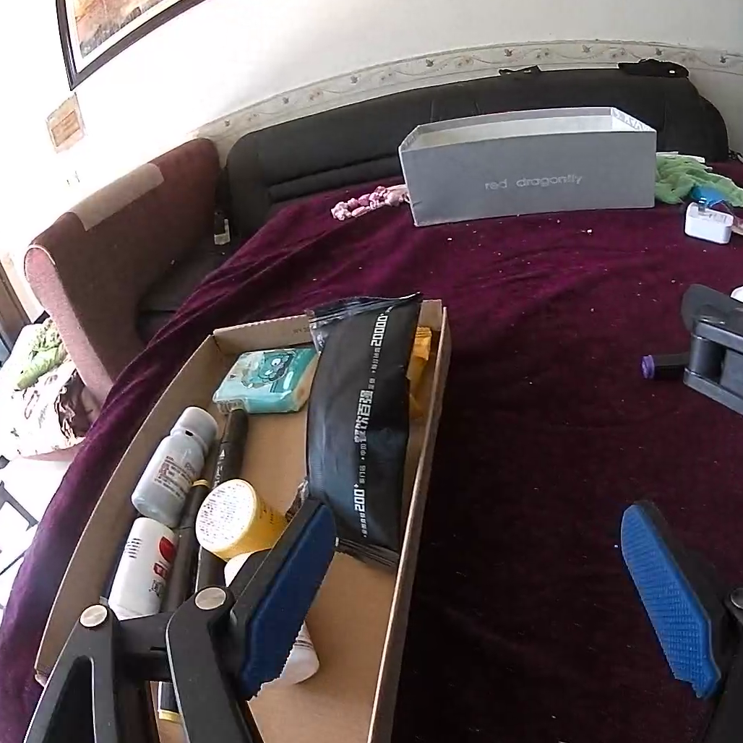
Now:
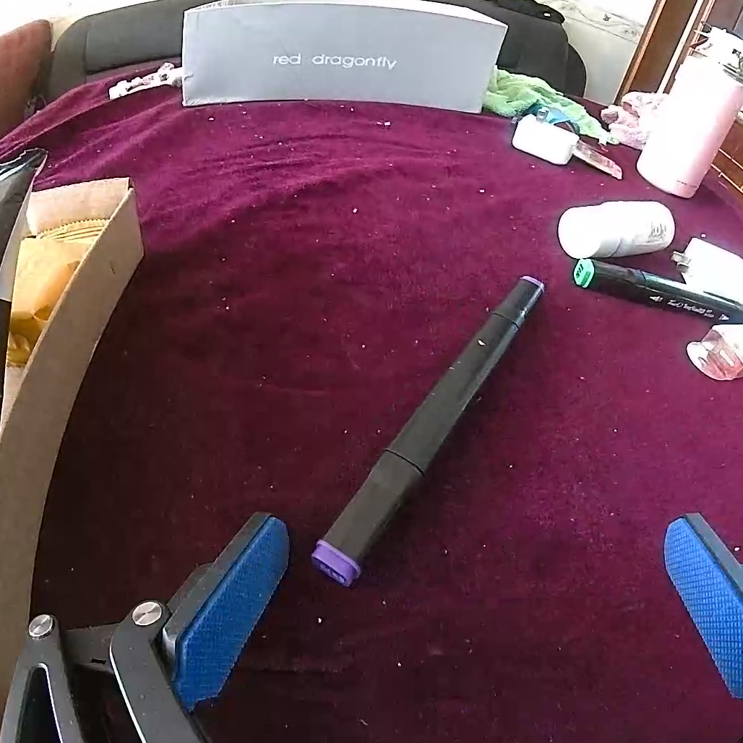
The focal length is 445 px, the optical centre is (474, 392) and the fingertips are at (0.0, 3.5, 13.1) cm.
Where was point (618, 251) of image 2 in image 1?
out of view
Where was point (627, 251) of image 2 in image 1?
out of view
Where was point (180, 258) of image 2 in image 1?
[483, 352]
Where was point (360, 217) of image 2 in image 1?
[598, 315]
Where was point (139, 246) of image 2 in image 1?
[451, 343]
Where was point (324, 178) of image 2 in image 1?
[564, 286]
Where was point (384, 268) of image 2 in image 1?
[626, 349]
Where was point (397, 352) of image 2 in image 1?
[646, 403]
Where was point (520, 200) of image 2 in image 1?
[702, 284]
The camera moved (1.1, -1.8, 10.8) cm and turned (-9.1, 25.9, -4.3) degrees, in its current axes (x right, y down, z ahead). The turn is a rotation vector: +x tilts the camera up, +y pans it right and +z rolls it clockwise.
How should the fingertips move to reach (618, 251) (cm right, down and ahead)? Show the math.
Same point in image 1: out of view, so can't triangulate
Estimated depth ≈ 23.6 cm
Right of the camera ≈ 8.2 cm
Down from the camera ≈ -8.1 cm
From the fingertips = (right, down, depth) - fingertips = (8.2, -8.1, 23.6) - (0.0, 3.5, 13.1) = (8.2, -11.6, 10.5) cm
Would closing now pinch that exact spot? no
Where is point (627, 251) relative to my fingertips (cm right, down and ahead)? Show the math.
Same point in image 1: out of view, so can't triangulate
Estimated depth ≈ 24.0 cm
Right of the camera ≈ 9.0 cm
Down from the camera ≈ -8.3 cm
From the fingertips = (right, down, depth) - fingertips = (9.0, -8.3, 24.0) - (0.0, 3.5, 13.1) = (9.0, -11.8, 10.9) cm
Would closing now pinch that exact spot? no
